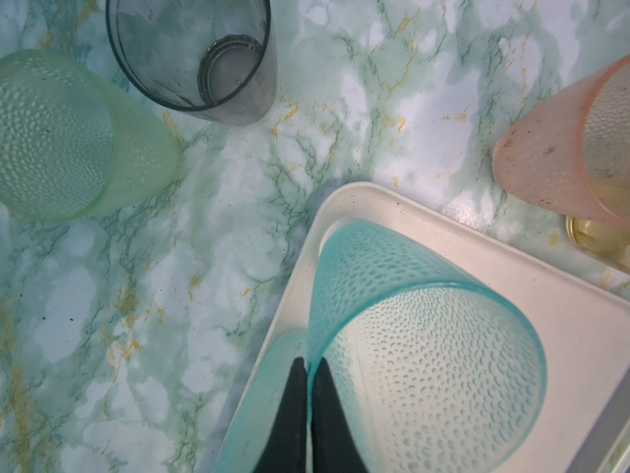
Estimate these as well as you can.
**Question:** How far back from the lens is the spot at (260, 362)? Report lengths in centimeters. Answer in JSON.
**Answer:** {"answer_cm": 20.8}

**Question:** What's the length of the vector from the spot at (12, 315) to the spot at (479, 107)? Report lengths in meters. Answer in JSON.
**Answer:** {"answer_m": 0.396}

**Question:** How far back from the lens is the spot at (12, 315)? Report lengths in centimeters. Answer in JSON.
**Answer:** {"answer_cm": 21.2}

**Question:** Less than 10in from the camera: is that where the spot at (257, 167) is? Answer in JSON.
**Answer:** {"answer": true}

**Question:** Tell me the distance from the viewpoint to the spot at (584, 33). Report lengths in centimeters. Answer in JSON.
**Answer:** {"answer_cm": 17.8}

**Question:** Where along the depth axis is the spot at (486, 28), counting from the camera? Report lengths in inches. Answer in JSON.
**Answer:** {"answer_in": 7.0}

